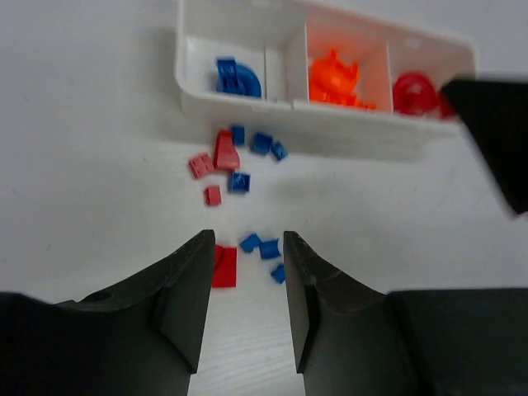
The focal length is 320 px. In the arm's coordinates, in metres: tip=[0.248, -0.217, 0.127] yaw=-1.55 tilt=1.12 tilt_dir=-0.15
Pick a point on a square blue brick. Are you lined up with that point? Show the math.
Square blue brick: pixel (239, 181)
Spot straight below the gripper: (209, 251)
Error right in the image ≈ 0.022 m
Error up in the image ≈ 0.059 m
Image right, in the arm's axes = (cos(yaw), sin(yaw)) = (cos(-1.55), sin(-1.55)) = (0.021, -1.000)
Image up, in the arm's axes = (-sin(yaw), cos(yaw)) = (1.000, 0.021)
Move = error right × image right + error up × image up = 0.022 × (0.021, -1.000) + 0.059 × (1.000, 0.021) = (0.059, -0.021) m
Target = tip + move = (0.248, -0.217) + (0.059, -0.021) = (0.307, -0.238) m
Distance to move = √(0.059² + (-0.021)²) = 0.063 m
Lined up (within 0.02 m)? 0.063 ≥ 0.02, so no
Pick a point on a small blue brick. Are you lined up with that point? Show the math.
Small blue brick: pixel (262, 142)
Spot straight below the gripper: (209, 251)
Error right in the image ≈ 0.042 m
Error up in the image ≈ 0.095 m
Image right, in the arm's axes = (cos(yaw), sin(yaw)) = (cos(-1.55), sin(-1.55)) = (0.021, -1.000)
Image up, in the arm's axes = (-sin(yaw), cos(yaw)) = (1.000, 0.021)
Move = error right × image right + error up × image up = 0.042 × (0.021, -1.000) + 0.095 × (1.000, 0.021) = (0.096, -0.040) m
Target = tip + move = (0.248, -0.217) + (0.096, -0.040) = (0.344, -0.257) m
Distance to move = √(0.096² + (-0.040)²) = 0.104 m
Lined up (within 0.02 m)? 0.104 ≥ 0.02, so no
